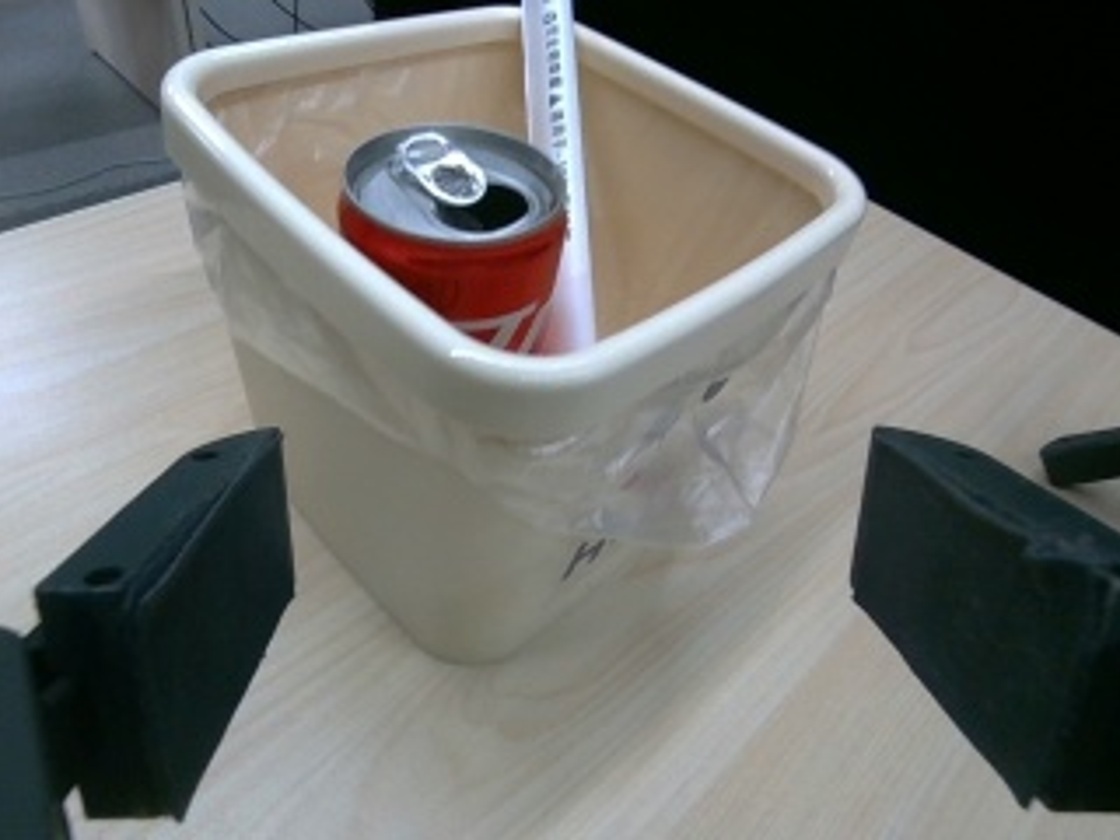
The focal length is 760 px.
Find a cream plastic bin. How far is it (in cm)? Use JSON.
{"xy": [495, 467], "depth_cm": 17.0}
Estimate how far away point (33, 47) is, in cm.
180.1
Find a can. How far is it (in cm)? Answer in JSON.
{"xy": [453, 218], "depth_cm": 17.7}
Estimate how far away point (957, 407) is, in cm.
39.0
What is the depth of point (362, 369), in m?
0.179
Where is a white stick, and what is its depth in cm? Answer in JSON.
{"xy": [551, 78], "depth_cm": 24.8}
